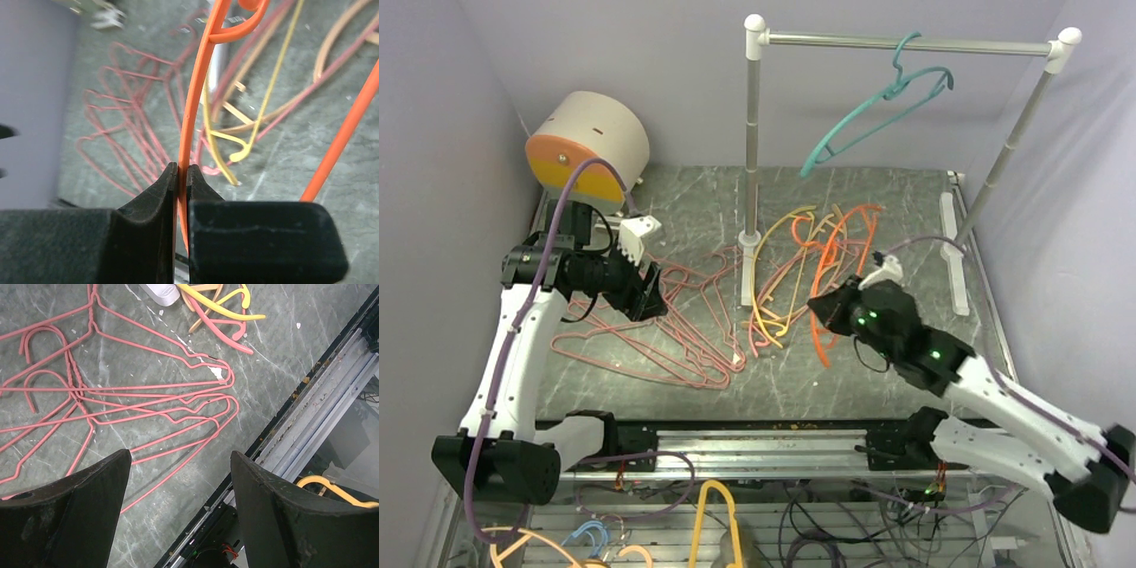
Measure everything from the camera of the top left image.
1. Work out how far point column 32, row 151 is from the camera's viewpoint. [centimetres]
approximately 66.3 cm
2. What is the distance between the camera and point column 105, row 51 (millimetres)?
approximately 599 mm
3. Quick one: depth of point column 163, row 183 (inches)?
approximately 4.2 in
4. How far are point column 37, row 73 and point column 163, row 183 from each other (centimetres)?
approximately 73.9 cm
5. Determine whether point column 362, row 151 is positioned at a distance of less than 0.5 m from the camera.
yes
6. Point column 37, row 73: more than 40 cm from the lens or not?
yes
